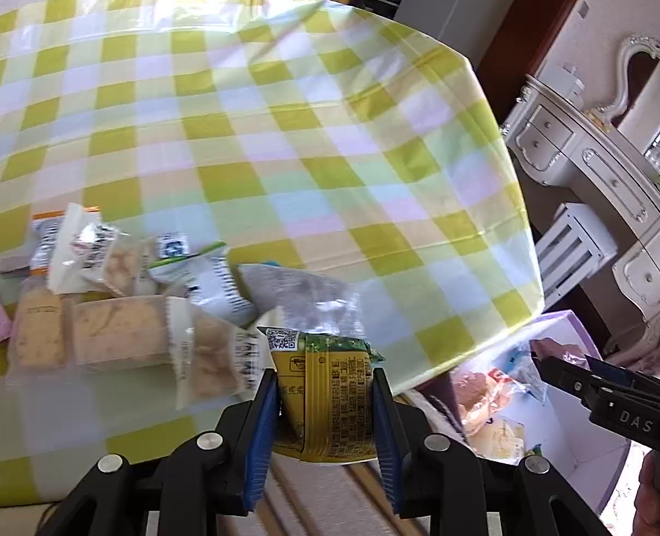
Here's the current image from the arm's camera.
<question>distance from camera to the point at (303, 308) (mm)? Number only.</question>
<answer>188</answer>
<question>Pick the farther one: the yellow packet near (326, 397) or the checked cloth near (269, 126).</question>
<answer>checked cloth</answer>
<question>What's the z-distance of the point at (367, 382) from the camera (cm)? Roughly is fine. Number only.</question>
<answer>11</answer>
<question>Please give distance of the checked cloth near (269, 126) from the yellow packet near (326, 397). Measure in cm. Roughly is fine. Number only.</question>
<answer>36</answer>
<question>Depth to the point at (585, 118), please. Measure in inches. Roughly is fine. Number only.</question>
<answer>37</answer>
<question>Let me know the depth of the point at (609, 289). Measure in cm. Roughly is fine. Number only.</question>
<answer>133</answer>
